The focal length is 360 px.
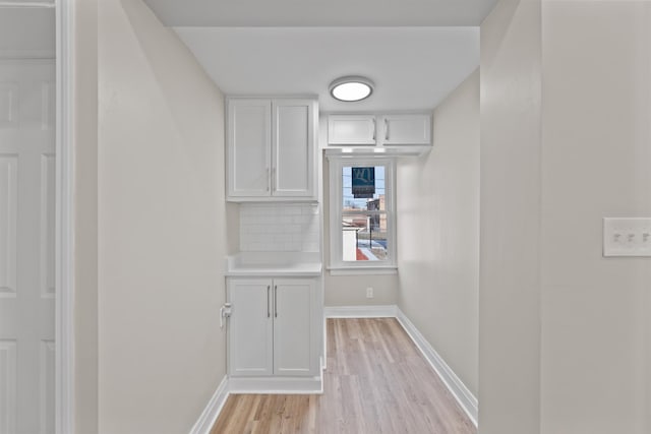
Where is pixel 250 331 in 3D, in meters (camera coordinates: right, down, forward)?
(-0.60, 0.92, 2.93)

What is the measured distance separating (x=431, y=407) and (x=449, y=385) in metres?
0.35

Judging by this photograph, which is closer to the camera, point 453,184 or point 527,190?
point 527,190

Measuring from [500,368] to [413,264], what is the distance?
8.76 ft

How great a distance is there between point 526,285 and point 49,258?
181 cm

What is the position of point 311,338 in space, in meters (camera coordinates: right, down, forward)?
(-0.11, 0.98, 2.92)

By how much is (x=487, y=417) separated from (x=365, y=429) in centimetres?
99

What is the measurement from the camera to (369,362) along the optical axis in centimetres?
349

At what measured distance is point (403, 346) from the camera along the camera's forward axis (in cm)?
390

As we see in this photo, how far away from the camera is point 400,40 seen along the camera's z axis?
207 centimetres

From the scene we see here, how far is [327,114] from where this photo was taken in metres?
3.40

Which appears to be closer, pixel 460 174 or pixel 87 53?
pixel 87 53

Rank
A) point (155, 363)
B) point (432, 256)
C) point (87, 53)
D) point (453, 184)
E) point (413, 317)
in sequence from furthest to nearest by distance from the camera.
point (413, 317)
point (432, 256)
point (453, 184)
point (155, 363)
point (87, 53)

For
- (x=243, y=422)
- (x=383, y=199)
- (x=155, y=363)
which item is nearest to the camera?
(x=155, y=363)

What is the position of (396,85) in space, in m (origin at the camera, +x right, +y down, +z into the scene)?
(0.54, -1.00, 2.78)

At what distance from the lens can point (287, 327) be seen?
115 inches

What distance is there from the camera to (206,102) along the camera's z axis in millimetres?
2543

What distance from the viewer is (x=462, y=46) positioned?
84.4 inches

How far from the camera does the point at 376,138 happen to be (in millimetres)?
3422

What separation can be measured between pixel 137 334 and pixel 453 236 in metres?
2.32

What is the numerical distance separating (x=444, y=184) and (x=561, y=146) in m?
1.95

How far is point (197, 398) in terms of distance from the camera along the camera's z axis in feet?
7.44

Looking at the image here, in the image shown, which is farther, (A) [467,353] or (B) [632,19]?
(A) [467,353]
